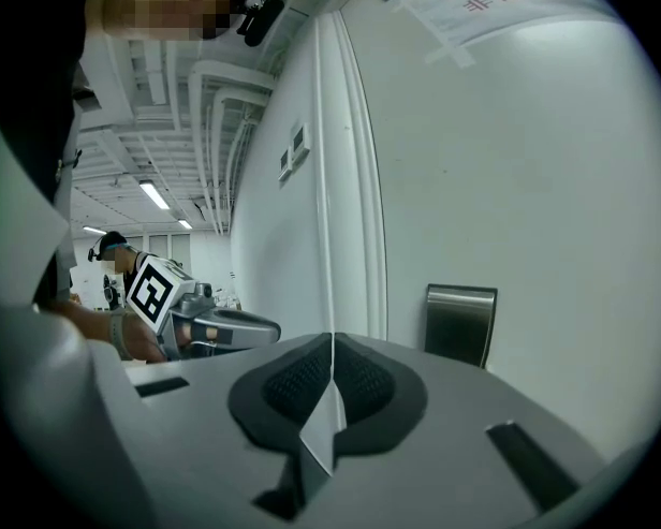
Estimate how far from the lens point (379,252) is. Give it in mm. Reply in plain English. Roughly 215 mm from the viewpoint.
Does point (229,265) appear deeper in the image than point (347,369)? Yes.
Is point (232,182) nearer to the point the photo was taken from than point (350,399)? No.
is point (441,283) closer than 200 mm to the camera Yes.
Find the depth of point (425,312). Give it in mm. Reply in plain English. Depth: 168 mm.
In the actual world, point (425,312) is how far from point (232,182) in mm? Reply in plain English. Around 3064 mm.
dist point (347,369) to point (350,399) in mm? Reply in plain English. Just about 20 mm.
